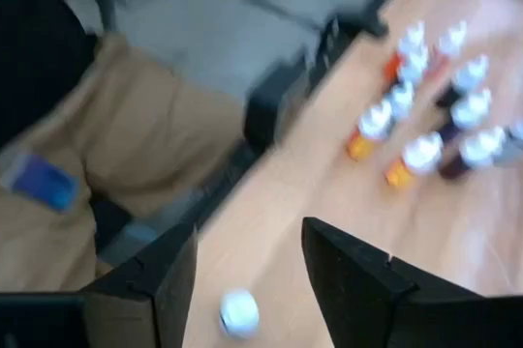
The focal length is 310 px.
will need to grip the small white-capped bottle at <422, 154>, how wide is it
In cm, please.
2.3
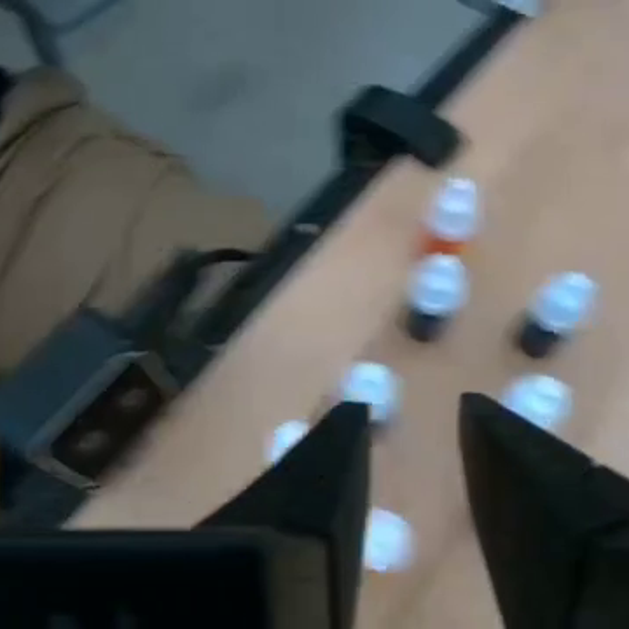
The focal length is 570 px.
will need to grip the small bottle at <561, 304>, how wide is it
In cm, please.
1.8
